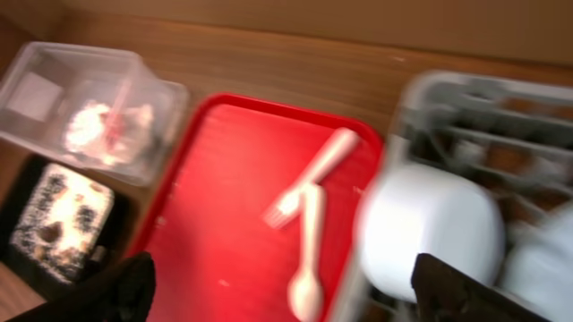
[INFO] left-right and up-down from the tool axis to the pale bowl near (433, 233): 10 centimetres to the right / 6 centimetres down
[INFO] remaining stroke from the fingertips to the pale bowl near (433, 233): 9 centimetres
